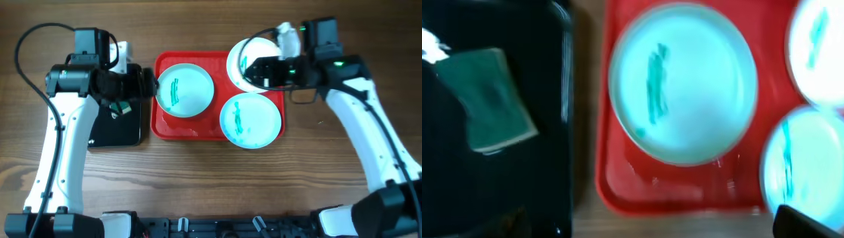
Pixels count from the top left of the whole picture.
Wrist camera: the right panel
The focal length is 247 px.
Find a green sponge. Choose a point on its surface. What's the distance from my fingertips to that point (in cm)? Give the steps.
Where the fingertips would meet: pixel (650, 219), depth ≈ 9.5 cm
Green sponge: pixel (486, 102), depth ≈ 22.6 cm
Forward = object depth - fingertip depth = 22.6 - 9.5 = 13.1 cm
Right of the fingertips ≈ -15.3 cm
Down from the fingertips ≈ -6.1 cm
Total distance = √(forward² + right² + down²) = √(13.1² + (-15.3)² + (-6.1)²) = 21.0 cm
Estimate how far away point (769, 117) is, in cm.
34.3
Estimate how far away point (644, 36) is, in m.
0.28
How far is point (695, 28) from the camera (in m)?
0.29
